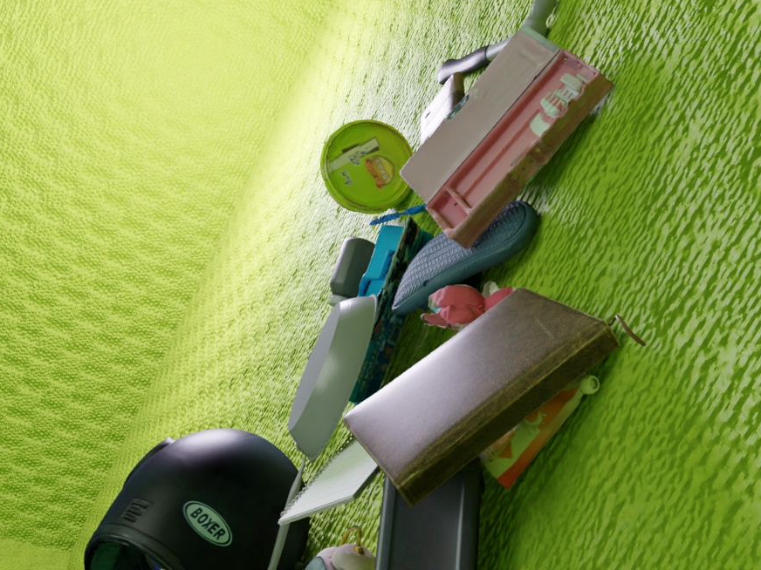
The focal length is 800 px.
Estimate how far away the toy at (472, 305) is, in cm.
82.9
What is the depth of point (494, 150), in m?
0.86
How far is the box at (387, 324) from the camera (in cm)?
103.8
